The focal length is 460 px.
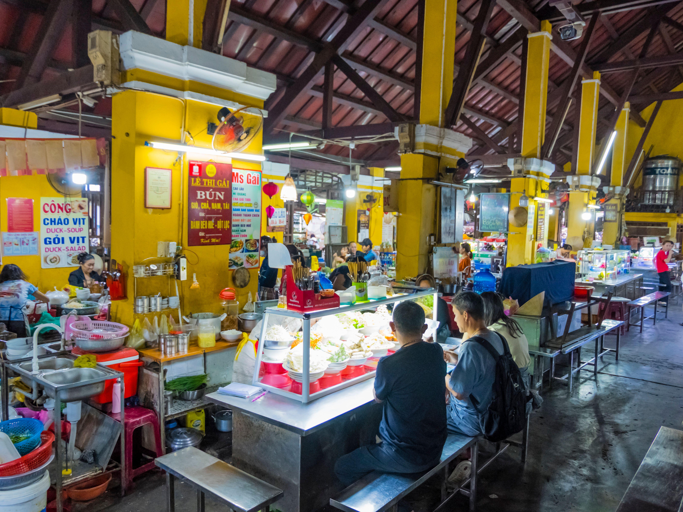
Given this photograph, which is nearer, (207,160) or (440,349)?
(440,349)

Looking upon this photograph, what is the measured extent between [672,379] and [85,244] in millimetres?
9947

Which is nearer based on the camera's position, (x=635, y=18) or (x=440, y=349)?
(x=440, y=349)

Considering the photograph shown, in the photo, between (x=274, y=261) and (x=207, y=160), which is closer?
(x=274, y=261)

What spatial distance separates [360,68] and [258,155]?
6.32 metres

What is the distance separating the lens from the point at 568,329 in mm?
6981

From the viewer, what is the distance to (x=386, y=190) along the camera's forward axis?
25.0ft

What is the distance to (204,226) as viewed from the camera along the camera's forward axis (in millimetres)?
5233

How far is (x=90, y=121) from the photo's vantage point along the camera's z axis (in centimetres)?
836

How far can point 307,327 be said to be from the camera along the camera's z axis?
3.24 m

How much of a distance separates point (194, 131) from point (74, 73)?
64.3 inches

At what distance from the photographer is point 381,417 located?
12.7 feet

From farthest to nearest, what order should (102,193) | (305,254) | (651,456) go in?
(305,254) → (102,193) → (651,456)

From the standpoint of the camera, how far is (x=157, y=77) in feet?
15.4

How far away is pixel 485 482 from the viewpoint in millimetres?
4248

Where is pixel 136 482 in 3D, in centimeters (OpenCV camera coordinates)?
(-181, 200, 405)

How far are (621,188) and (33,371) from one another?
64.7 feet

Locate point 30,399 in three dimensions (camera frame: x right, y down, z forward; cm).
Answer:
(-306, 141, 448)

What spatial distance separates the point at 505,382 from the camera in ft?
11.9

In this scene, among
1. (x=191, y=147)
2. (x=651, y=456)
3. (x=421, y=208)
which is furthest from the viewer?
(x=421, y=208)

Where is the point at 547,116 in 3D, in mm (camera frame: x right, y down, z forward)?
(8310, -5657, 18807)

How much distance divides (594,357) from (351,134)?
18.9 ft

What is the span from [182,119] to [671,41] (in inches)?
728
